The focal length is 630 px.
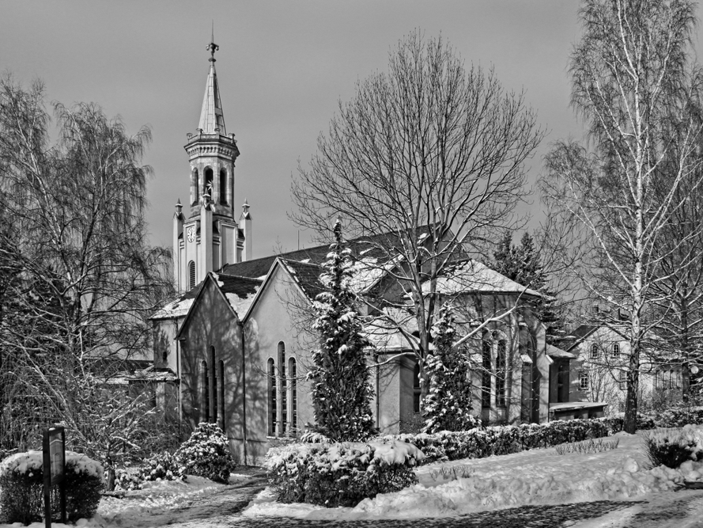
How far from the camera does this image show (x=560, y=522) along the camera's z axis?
960 cm

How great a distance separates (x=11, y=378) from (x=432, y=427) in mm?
12590

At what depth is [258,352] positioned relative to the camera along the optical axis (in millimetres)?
27820

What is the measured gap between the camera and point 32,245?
65.6ft

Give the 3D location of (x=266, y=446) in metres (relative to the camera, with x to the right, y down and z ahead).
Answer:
(-3.75, 8.03, 27.49)

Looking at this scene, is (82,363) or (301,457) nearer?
(301,457)

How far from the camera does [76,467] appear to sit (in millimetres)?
11272

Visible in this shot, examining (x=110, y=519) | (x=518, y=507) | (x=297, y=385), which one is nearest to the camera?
(x=518, y=507)

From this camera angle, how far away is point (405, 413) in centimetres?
2346

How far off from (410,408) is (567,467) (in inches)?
423

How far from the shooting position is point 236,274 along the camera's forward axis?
49420 millimetres

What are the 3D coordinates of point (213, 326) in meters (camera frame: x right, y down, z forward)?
(-6.61, 3.00, 30.03)

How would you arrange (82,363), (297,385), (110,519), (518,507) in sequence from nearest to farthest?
(518,507)
(110,519)
(82,363)
(297,385)

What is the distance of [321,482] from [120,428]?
25.3 ft

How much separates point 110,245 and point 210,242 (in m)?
52.2

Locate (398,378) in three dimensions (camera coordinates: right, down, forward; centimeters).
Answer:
(176, 433, 2363)

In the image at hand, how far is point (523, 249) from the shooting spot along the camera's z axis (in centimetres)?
4843

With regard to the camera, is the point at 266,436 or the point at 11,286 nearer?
the point at 11,286

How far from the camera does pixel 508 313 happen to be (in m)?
19.4

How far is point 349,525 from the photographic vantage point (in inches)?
413

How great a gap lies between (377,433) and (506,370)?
5.87 m

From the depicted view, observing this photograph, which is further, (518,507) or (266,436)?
(266,436)

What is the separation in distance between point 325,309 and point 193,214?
57.7m
